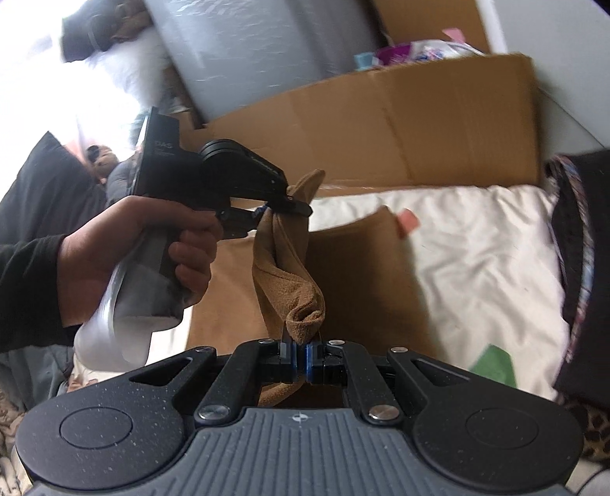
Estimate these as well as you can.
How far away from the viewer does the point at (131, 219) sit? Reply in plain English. It's about 0.163 metres away.
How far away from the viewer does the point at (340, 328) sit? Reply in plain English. It's about 0.291 metres away.
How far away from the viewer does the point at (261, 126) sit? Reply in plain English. It's about 0.611 metres away.
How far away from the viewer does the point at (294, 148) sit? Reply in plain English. It's about 0.597 metres away.
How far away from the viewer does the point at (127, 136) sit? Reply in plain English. It's about 0.761 metres away.
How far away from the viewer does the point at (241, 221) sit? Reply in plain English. It's about 0.270 metres away.
